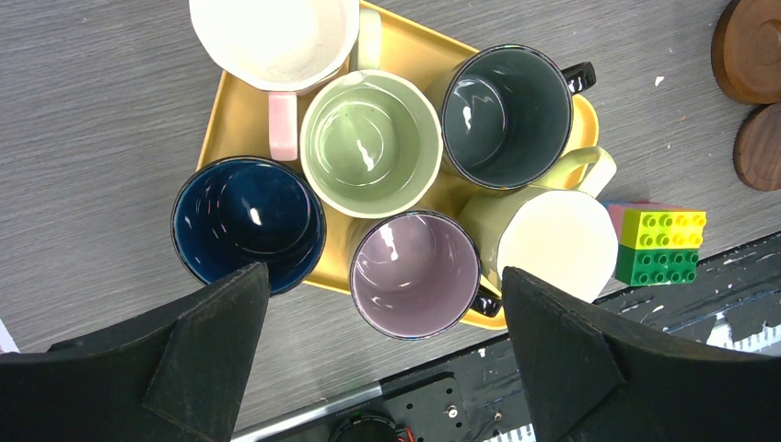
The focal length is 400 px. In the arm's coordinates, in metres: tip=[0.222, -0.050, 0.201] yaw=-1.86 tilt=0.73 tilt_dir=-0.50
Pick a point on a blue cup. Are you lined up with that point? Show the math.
Blue cup: at (248, 218)
Spot straight below the gripper: (346, 209)
Gap right in the image ≈ -0.077 m
Gap up in the image ≈ -0.004 m
Image right, in the arm's axes = (cos(yaw), sin(yaw)) = (cos(-1.86), sin(-1.86)) = (-0.285, -0.958)
Image up, in the arm's axes = (-sin(yaw), cos(yaw)) = (0.958, -0.285)
Move = gap right × image right + gap up × image up = -0.077 × (-0.285, -0.958) + (-0.004) × (0.958, -0.285) = (0.018, 0.075) m
Goal = tip + move = (0.222, -0.050) + (0.018, 0.075) = (0.240, 0.025) m
Length of the move = √(0.018² + 0.075²) = 0.077 m
Lined up (within 0.02 m)? 0.077 ≥ 0.02, so no
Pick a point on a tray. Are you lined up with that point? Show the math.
Tray: at (421, 52)
Spot straight below the gripper: (346, 209)
Gap right in the image ≈ 0.063 m
Gap up in the image ≈ 0.126 m
Image right, in the arm's axes = (cos(yaw), sin(yaw)) = (cos(-1.86), sin(-1.86)) = (-0.285, -0.958)
Image up, in the arm's axes = (-sin(yaw), cos(yaw)) = (0.958, -0.285)
Move = gap right × image right + gap up × image up = 0.063 × (-0.285, -0.958) + 0.126 × (0.958, -0.285) = (0.103, -0.096) m
Goal = tip + move = (0.222, -0.050) + (0.103, -0.096) = (0.325, -0.146) m
Length of the move = √(0.103² + (-0.096)²) = 0.141 m
Lined up (within 0.02 m)? 0.141 ≥ 0.02, so no
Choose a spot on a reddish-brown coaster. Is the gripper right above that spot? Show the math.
Reddish-brown coaster: at (757, 142)
Spot straight below the gripper: (346, 209)
Gap right in the image ≈ 0.403 m
Gap up in the image ≈ 0.058 m
Image right, in the arm's axes = (cos(yaw), sin(yaw)) = (cos(-1.86), sin(-1.86)) = (-0.285, -0.958)
Image up, in the arm's axes = (-sin(yaw), cos(yaw)) = (0.958, -0.285)
Move = gap right × image right + gap up × image up = 0.403 × (-0.285, -0.958) + 0.058 × (0.958, -0.285) = (-0.059, -0.403) m
Goal = tip + move = (0.222, -0.050) + (-0.059, -0.403) = (0.163, -0.453) m
Length of the move = √((-0.059)² + (-0.403)²) = 0.407 m
Lined up (within 0.02 m)? 0.407 ≥ 0.02, so no
